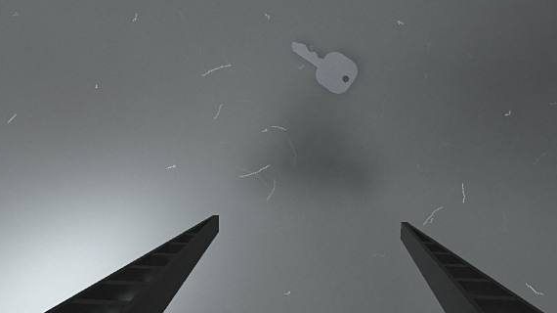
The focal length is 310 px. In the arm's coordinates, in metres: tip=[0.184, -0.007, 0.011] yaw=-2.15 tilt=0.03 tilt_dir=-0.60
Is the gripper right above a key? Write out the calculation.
Key: at (329, 68)
Spot straight below the gripper: (309, 202)
Gap right in the picture ≈ 0.010 m
Gap up in the picture ≈ 0.080 m
Picture right, in the arm's axes = (cos(yaw), sin(yaw)) = (cos(-2.15), sin(-2.15)) = (-0.547, -0.837)
Picture up, in the arm's axes = (-sin(yaw), cos(yaw)) = (0.837, -0.547)
Move = gap right × picture right + gap up × picture up = 0.010 × (-0.547, -0.837) + 0.080 × (0.837, -0.547) = (0.061, -0.052) m
Target = tip + move = (0.184, -0.007) + (0.061, -0.052) = (0.245, -0.059) m
Distance to move = √(0.061² + (-0.052)²) = 0.080 m
Lined up (within 0.02 m)? 0.080 ≥ 0.02, so no
